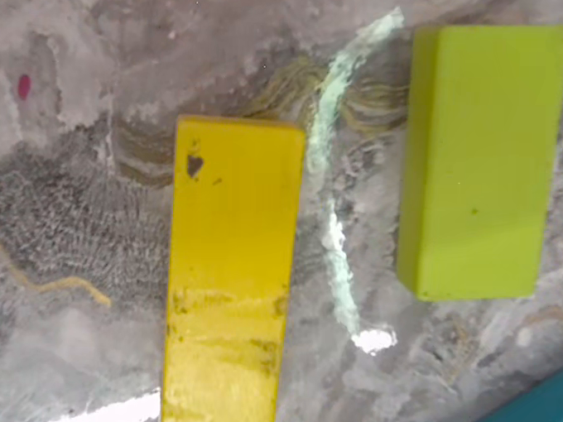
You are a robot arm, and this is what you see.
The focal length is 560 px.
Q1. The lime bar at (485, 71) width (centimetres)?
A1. 3.3

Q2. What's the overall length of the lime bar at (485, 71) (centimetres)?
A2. 5.9

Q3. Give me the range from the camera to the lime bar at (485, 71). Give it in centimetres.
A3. 12.3

